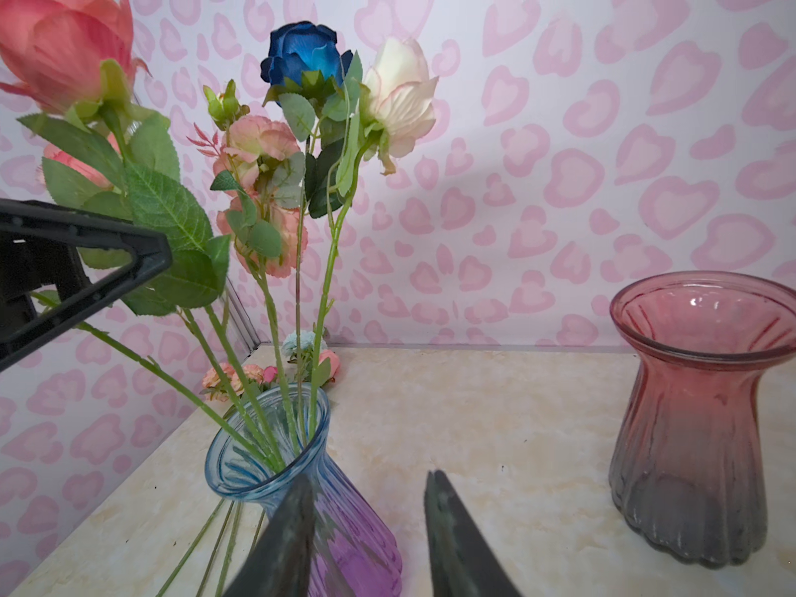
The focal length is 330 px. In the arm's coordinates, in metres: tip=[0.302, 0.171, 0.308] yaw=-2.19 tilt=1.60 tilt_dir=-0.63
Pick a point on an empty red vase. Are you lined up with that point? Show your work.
Empty red vase: pixel (704, 414)
Spot straight below the gripper: below the image
Error right in the image ≈ 0.194 m
Error up in the image ≈ 0.107 m
Image right, in the arm's axes = (cos(yaw), sin(yaw)) = (cos(-2.19), sin(-2.19)) = (-0.580, -0.814)
Image up, in the arm's axes = (-sin(yaw), cos(yaw)) = (0.814, -0.580)
Move = error right · image right + error up · image up = 0.194 · (-0.580, -0.814) + 0.107 · (0.814, -0.580) = (-0.025, -0.220) m
New position = tip + move = (0.302, 0.171) + (-0.025, -0.220) = (0.277, -0.049) m
Length of the move = √((-0.025)² + (-0.220)²) = 0.221 m
Lined up (within 0.02 m)? 0.221 ≥ 0.02, so no
